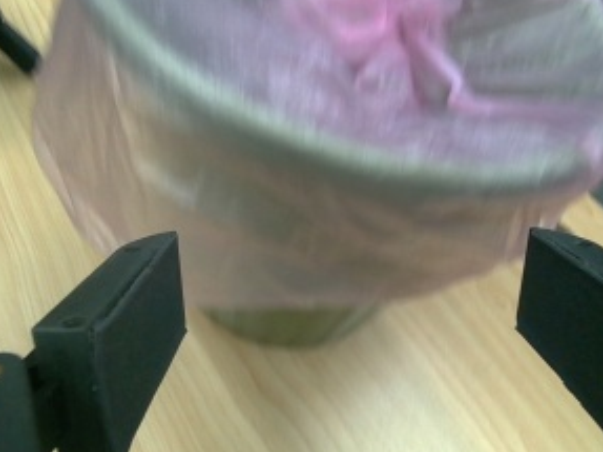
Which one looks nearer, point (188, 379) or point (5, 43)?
point (188, 379)

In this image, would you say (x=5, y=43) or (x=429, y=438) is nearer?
(x=429, y=438)

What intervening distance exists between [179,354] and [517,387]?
0.22 m

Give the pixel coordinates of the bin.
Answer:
[290, 223]

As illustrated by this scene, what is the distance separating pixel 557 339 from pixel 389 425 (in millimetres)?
215

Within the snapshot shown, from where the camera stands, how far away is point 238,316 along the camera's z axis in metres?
0.27

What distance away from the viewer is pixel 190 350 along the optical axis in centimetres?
27.6

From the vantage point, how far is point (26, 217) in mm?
303

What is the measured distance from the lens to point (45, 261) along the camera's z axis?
11.36 inches

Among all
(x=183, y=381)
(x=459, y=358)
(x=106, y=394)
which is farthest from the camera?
(x=459, y=358)

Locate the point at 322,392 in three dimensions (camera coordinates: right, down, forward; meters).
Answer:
(0.013, 0.101, 0.277)

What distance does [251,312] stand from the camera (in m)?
0.26

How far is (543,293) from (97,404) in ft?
0.26

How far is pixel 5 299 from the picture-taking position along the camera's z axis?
0.889 feet

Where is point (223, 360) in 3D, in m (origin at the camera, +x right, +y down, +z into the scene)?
(-0.046, 0.081, 0.276)

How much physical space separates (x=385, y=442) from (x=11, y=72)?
39.3 centimetres

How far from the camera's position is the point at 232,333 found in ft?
0.94

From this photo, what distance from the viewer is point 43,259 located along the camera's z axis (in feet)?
0.95
